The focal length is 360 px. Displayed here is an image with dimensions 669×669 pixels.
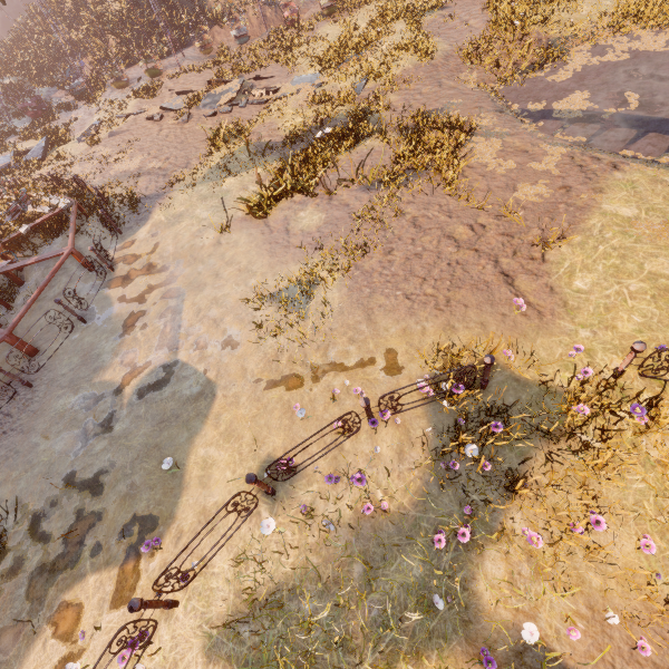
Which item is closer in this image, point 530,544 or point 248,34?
point 530,544

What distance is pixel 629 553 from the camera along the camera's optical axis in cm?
442

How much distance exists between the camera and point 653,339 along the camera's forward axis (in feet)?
19.0

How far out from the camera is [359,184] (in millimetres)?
10465

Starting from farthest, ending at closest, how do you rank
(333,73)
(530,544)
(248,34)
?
(248,34) > (333,73) > (530,544)

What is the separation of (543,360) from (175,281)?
9.15 m

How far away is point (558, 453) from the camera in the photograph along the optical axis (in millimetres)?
5228

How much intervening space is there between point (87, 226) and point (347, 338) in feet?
36.6

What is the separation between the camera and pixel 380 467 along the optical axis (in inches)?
224

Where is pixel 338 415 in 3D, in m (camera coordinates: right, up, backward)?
(0.08, -1.46, -6.40)

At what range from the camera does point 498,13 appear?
1566 centimetres

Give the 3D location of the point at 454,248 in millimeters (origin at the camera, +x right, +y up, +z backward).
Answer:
(2736, 1964, -8109)

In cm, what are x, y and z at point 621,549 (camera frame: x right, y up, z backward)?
(366, -273, -447)

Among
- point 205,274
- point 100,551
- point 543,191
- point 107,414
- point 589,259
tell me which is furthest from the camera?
point 205,274

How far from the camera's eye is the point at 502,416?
18.8 feet

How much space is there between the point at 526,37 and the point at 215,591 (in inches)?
768

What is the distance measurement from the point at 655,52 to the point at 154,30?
102 ft

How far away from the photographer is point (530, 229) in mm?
7915

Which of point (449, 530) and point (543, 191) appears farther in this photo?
point (543, 191)

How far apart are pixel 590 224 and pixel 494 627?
301 inches

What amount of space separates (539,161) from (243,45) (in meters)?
24.8

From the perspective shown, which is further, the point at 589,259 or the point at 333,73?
the point at 333,73

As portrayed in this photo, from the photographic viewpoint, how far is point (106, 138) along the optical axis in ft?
61.2
